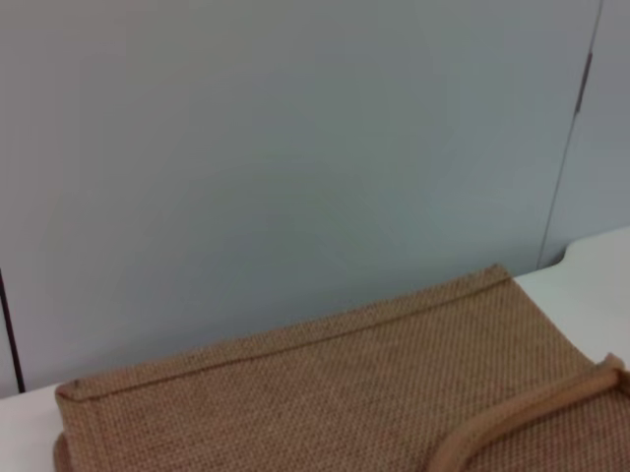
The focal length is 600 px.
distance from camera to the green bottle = not in frame
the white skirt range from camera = no white skirt in this image
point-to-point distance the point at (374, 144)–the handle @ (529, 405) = 17.8 cm
